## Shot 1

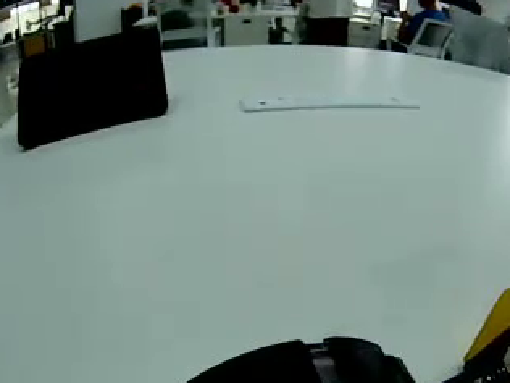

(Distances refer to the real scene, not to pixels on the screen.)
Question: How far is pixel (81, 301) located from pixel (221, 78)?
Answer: about 20.7 inches

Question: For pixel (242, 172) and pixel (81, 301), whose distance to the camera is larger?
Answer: pixel (242, 172)

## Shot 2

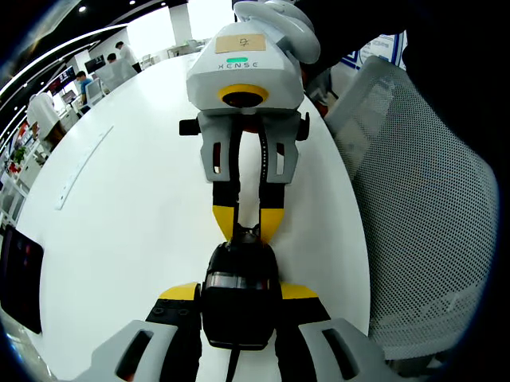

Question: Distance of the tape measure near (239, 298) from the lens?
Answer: about 3.0 inches

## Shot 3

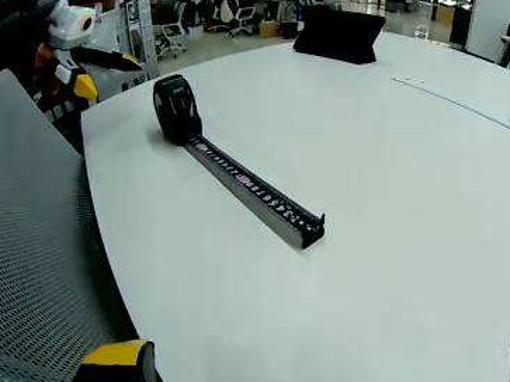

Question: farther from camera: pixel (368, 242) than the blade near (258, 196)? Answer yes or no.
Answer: no

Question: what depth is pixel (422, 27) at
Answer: about 172.6 inches

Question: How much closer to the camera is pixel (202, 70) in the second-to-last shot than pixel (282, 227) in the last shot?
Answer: 7.5 inches

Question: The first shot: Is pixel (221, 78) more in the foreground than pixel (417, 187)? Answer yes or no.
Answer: no

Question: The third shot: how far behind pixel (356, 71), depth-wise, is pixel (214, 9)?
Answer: about 154.0 inches

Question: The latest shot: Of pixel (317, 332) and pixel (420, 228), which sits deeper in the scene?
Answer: pixel (420, 228)

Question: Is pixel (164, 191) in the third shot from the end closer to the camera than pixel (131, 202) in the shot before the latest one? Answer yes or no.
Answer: no

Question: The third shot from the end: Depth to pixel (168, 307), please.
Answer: about 7.7 inches

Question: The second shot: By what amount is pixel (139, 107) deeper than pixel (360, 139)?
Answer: about 6.8 inches

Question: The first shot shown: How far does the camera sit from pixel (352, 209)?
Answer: about 10.8 inches

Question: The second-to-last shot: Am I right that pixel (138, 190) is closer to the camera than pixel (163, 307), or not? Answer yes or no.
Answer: no

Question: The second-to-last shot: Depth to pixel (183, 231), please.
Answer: about 7.5 inches

